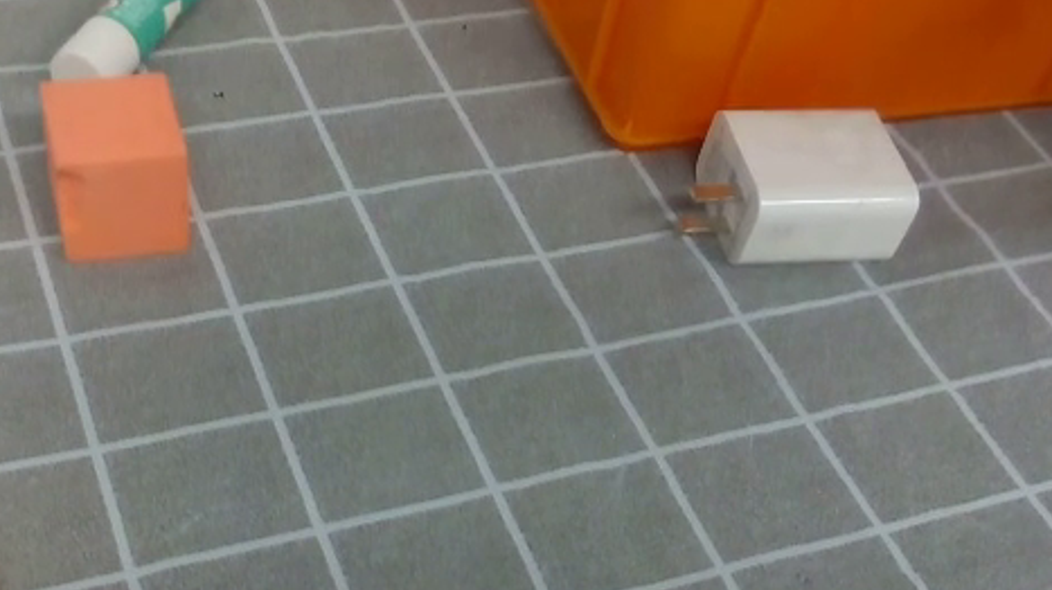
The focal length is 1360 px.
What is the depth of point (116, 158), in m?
0.373
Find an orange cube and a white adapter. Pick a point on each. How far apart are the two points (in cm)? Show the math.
Orange cube: pixel (116, 136), depth ~ 37.7 cm
White adapter: pixel (796, 183), depth ~ 41.6 cm
Gap across the image ~ 19.9 cm
Depth gap = 41.6 - 37.7 = 3.9 cm
Total distance = sqrt(gap across the image**2 + depth gap**2) = sqrt(19.9**2 + 3.9**2) = 20.3 cm
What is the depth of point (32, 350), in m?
0.375
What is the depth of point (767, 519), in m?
0.369
